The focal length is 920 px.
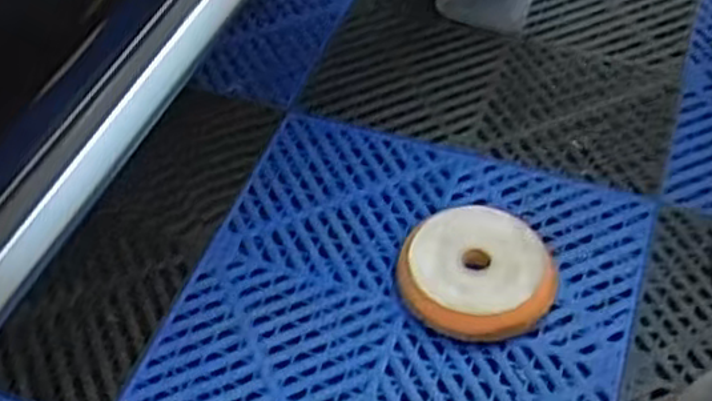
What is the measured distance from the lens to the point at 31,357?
32.03 inches

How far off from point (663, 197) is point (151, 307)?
50.2 cm

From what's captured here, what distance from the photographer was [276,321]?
0.82 metres

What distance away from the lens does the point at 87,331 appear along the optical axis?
2.721ft

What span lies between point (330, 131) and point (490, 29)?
23.5cm

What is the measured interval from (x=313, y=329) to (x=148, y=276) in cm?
16.9

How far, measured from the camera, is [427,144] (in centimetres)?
96.0

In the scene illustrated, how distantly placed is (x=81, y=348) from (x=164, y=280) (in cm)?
9.6

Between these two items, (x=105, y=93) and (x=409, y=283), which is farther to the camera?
(x=409, y=283)

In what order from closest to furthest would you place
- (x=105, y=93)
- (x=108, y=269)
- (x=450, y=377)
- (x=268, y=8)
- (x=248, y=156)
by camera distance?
(x=105, y=93), (x=450, y=377), (x=108, y=269), (x=248, y=156), (x=268, y=8)

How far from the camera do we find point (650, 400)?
76.8cm

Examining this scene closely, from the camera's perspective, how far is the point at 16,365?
80.8 centimetres

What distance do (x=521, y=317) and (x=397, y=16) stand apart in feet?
1.45

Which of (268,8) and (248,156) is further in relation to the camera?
(268,8)

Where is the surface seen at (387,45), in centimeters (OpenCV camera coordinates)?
(3.7, -17.7, 105.3)

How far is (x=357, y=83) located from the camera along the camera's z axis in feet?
3.33

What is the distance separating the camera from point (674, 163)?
3.046 ft

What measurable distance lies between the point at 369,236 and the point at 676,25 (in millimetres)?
463

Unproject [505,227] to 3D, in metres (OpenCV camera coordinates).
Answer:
(0.141, 0.025, 0.865)

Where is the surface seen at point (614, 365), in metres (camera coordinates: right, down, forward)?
(0.223, 0.143, 0.793)

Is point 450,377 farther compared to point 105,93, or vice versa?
point 450,377

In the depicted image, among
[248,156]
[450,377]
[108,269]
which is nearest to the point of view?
[450,377]

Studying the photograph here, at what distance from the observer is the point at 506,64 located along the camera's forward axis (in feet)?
3.35
